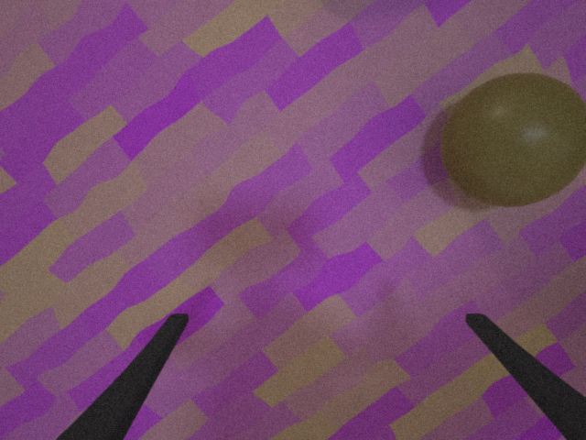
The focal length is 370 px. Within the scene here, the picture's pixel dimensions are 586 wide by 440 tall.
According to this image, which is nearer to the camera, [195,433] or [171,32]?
[171,32]

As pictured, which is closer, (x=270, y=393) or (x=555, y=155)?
(x=555, y=155)

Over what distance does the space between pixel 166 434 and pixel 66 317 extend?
0.10 metres

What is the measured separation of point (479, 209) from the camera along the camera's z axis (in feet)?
0.73

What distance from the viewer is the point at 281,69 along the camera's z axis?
0.22 metres

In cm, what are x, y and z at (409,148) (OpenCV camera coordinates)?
(7.0, -4.2, 22.0)

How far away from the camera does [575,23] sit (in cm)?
21.0

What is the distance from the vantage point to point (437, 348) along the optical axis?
0.23 m

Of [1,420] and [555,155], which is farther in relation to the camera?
[1,420]

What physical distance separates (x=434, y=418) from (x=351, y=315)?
0.281 feet

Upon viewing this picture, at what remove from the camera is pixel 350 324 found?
0.23 metres

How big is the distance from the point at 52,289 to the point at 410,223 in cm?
22.9

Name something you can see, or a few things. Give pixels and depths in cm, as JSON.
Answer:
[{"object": "ball", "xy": [515, 139], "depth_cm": 15.7}]

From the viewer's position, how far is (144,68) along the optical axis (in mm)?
221

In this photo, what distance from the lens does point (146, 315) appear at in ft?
0.77

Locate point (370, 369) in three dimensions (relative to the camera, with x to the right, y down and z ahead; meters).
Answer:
(0.049, 0.095, 0.234)

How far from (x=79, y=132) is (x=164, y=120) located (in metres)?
0.05

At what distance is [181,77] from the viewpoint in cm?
22.1
